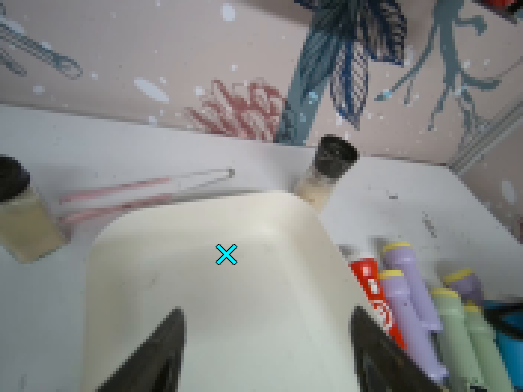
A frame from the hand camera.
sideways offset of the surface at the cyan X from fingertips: Left 5.5 centimetres
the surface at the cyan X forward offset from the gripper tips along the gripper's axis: 17.1 centimetres
